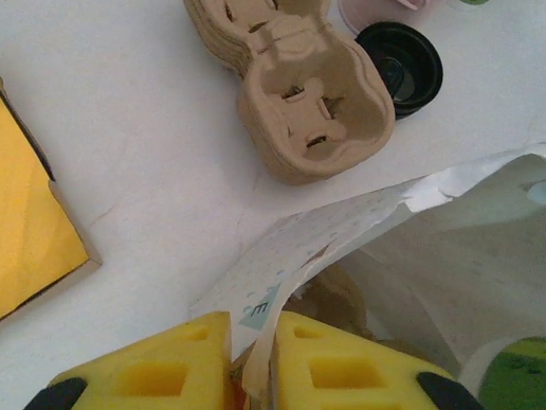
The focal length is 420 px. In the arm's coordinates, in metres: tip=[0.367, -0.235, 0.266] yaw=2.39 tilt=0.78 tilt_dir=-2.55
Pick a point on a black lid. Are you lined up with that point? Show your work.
Black lid: pixel (406, 61)
Going straight down, the gripper lands at: (250, 333)
Error right in the image ~ 0.206 m
Error up in the image ~ 0.234 m
Image right, in the arm's axes = (cos(yaw), sin(yaw)) = (cos(2.39), sin(2.39)) = (-0.731, 0.683)
Image up, in the arm's axes = (-sin(yaw), cos(yaw)) = (-0.683, -0.731)
Move = error right * image right + error up * image up = 0.206 * (-0.731, 0.683) + 0.234 * (-0.683, -0.731) = (-0.310, -0.030) m
Goal = tip + move = (0.367, -0.235) + (-0.310, -0.030) = (0.057, -0.265) m
Length of the move = sqrt((-0.310)**2 + (-0.030)**2) = 0.311 m
Lined up (within 0.02 m)? 0.311 >= 0.02, so no
